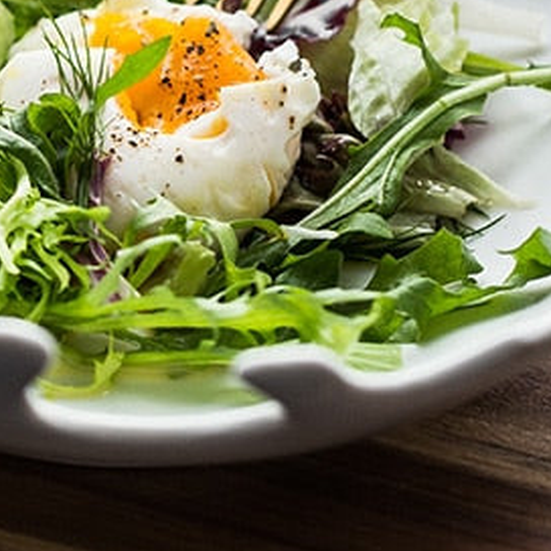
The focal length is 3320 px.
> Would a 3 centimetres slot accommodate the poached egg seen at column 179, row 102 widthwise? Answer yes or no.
No.
